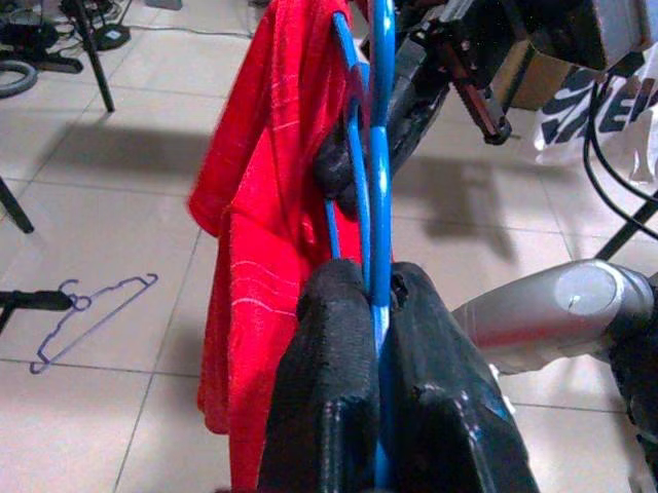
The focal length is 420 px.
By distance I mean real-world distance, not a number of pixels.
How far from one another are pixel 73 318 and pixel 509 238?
114.4 cm

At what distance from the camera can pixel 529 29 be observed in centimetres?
17.4

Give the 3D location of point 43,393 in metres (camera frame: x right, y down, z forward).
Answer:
(-0.610, 0.313, 0.873)

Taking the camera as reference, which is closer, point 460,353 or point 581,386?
point 460,353

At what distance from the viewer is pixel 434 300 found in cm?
7.5

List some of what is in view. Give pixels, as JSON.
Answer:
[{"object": "purple hanger", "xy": [86, 319]}]

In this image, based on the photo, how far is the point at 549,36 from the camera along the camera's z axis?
0.168 meters

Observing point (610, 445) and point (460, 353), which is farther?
point (610, 445)

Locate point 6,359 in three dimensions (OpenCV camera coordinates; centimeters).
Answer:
(-71.1, 24.9, 90.3)

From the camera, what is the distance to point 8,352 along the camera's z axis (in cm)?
91.3

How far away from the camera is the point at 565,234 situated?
4.004 feet

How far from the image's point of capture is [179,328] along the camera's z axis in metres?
0.963

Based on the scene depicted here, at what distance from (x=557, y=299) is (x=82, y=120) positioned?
1451mm

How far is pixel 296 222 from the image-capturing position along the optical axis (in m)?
0.175

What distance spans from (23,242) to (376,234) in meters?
1.265

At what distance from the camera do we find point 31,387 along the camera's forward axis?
0.878 m

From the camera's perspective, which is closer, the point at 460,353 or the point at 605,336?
the point at 460,353

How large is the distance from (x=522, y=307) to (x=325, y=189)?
31.6 cm
